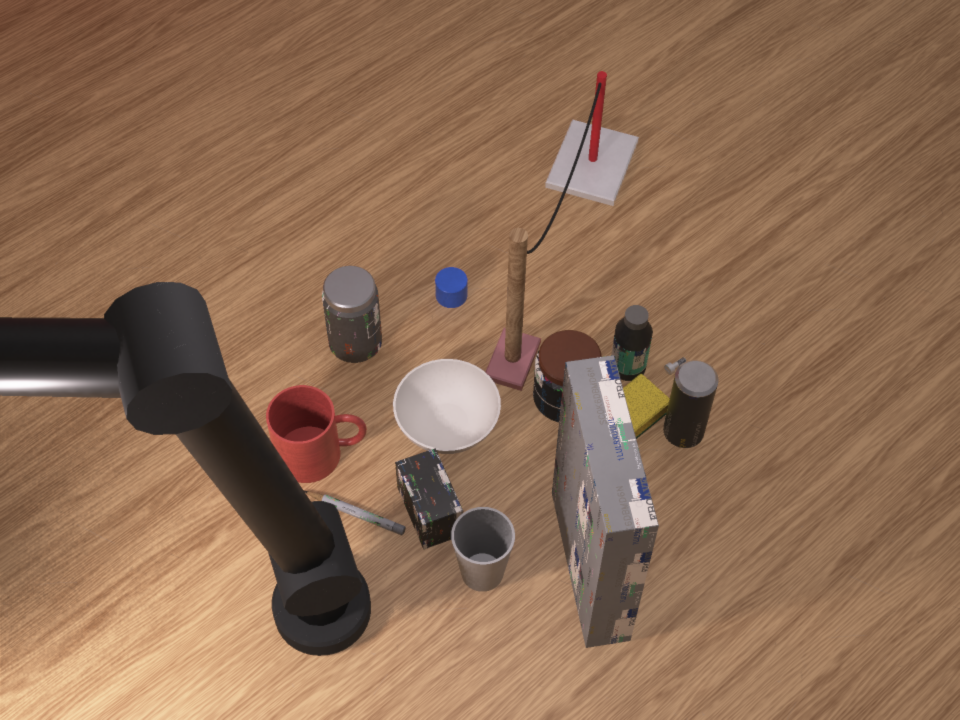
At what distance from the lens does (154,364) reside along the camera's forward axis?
3.814 ft

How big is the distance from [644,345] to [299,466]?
462 millimetres

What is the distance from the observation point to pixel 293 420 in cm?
184.4

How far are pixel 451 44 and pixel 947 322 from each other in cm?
85.6

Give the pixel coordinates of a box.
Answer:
(602, 501)

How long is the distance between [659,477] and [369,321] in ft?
1.376

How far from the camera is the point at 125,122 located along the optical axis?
215.4cm

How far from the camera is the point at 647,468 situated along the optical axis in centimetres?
184.0

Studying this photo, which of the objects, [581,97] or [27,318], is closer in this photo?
[27,318]

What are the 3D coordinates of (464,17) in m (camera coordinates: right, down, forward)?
(-0.024, -0.540, 2.280)

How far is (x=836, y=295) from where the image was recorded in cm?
199.0

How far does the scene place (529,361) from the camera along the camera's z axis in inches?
75.18

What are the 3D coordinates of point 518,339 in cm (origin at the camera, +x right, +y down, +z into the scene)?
(5.0, -2.6, 186.5)

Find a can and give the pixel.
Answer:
(690, 403)

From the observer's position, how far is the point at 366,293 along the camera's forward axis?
182.6 cm

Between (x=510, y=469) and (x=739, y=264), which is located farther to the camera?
(x=739, y=264)

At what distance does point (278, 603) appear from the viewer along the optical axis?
1.698 m

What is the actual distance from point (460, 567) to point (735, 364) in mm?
486
